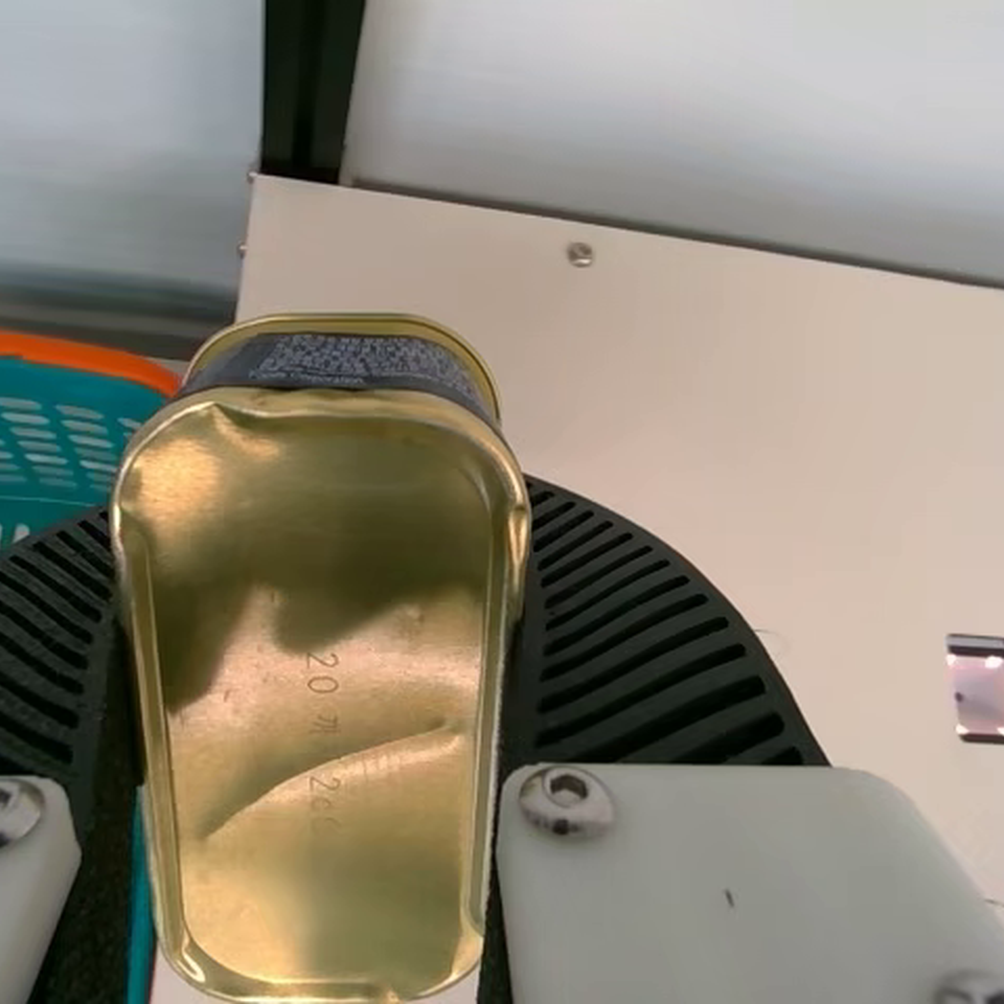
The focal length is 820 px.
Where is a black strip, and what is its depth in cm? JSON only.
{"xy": [310, 32], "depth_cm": 33.1}
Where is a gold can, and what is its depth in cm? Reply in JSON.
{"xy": [323, 513], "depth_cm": 9.6}
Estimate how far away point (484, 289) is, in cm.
39.8
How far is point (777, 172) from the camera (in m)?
0.428
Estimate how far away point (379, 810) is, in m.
0.108
